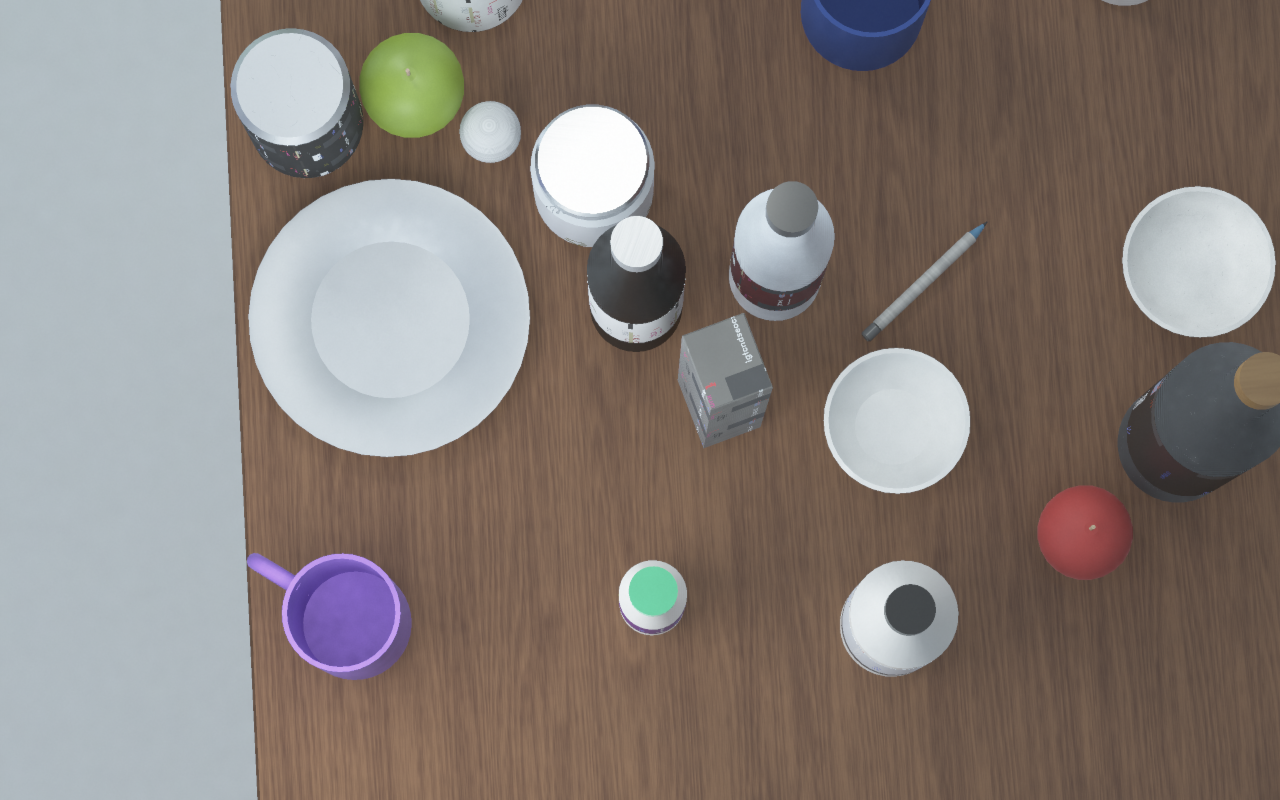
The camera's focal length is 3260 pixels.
the plate seen at (389,317) camera depth (feet)	6.9
the spot at pixel (678,312) camera depth (feet)	6.7
the spot at pixel (283,103) camera depth (feet)	6.6
the bowl seen at (896,420) camera depth (feet)	6.9
the can seen at (297,102) camera depth (feet)	6.6
the bottle seen at (636,284) camera depth (feet)	6.3
